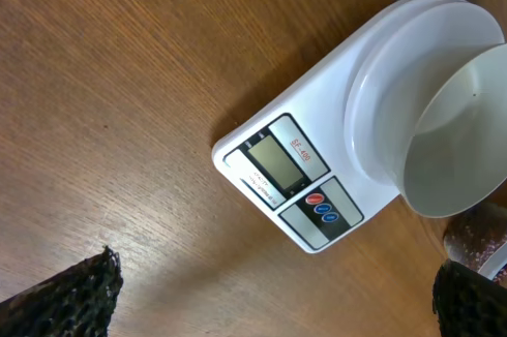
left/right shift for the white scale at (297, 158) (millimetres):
right by 11
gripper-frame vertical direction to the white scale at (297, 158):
down
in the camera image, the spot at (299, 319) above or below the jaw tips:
below
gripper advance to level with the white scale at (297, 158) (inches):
5.9
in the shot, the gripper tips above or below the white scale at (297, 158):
below
